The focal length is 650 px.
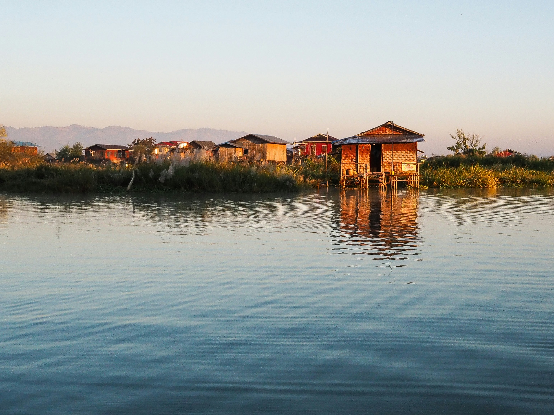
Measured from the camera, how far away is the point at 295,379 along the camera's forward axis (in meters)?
4.57

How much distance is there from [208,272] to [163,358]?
4073 millimetres

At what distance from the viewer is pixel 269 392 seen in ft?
14.2

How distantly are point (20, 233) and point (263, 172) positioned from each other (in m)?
20.4

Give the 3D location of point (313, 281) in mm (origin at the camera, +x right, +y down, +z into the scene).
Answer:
(476, 968, 8480)

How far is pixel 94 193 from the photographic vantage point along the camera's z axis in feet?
103

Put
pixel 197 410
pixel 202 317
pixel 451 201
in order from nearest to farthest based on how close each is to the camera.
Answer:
1. pixel 197 410
2. pixel 202 317
3. pixel 451 201

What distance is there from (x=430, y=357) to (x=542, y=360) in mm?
867

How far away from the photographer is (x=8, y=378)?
4.73 meters

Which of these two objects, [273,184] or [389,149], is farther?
[389,149]

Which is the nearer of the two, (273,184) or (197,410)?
(197,410)

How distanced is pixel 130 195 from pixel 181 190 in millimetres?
3482

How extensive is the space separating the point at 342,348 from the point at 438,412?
58.2 inches

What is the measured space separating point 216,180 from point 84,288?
2472cm

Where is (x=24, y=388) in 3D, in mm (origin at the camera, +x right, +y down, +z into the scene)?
(-1713, 1233, 4516)

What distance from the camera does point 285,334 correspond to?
5.83 m

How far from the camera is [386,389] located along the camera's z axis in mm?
4335

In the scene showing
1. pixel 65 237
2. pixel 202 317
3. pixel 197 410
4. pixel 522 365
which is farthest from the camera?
pixel 65 237

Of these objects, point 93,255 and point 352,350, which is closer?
point 352,350

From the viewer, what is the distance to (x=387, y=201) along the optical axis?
28.5 m

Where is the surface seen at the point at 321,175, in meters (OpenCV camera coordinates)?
(3.02, -2.15, 44.13)

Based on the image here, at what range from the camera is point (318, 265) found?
9827mm

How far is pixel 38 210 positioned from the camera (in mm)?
21483
